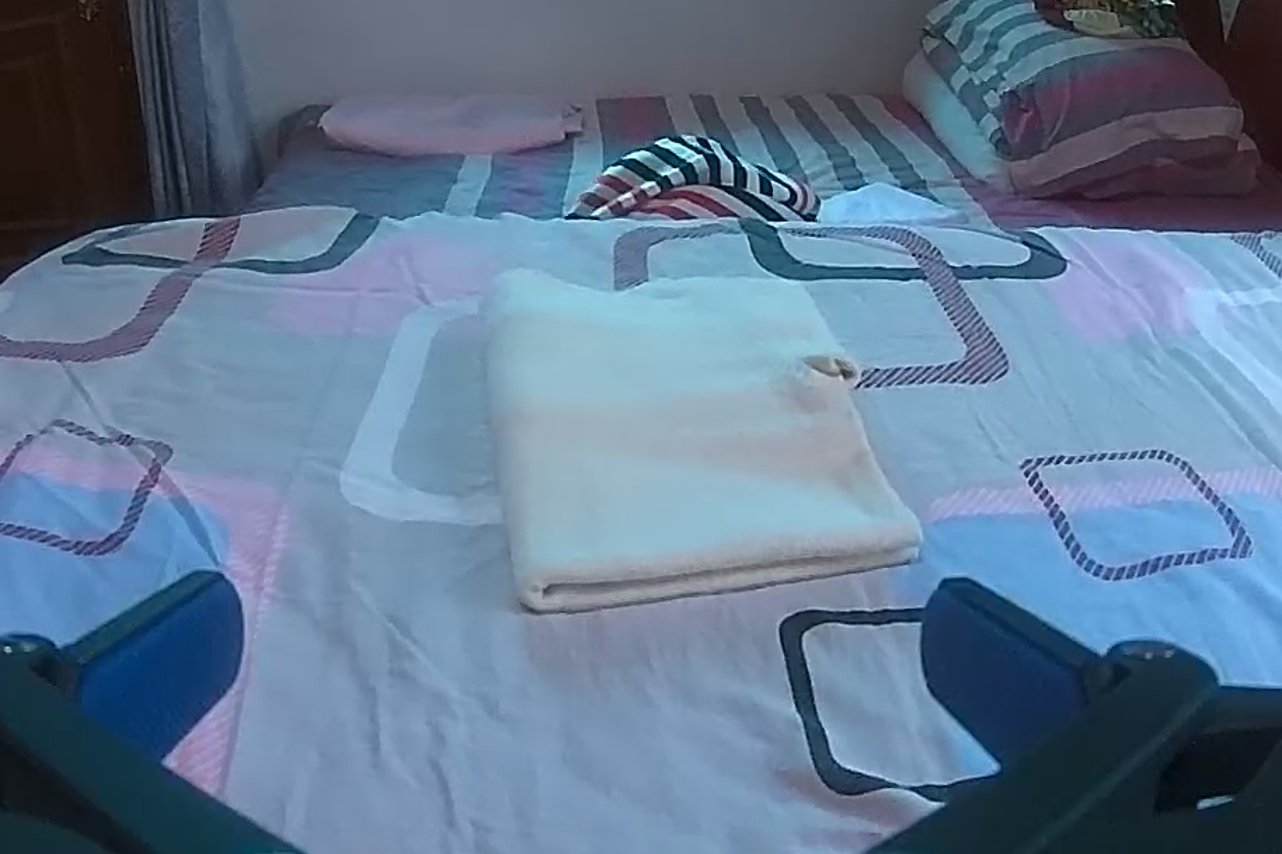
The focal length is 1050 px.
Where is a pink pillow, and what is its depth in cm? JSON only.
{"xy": [453, 125], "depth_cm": 200.9}
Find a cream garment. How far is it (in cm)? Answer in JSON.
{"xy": [685, 452], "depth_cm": 50.3}
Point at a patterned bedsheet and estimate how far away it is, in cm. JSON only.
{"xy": [1246, 368], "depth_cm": 61.4}
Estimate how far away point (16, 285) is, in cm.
74.0
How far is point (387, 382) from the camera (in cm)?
62.1
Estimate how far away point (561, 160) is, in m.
1.91
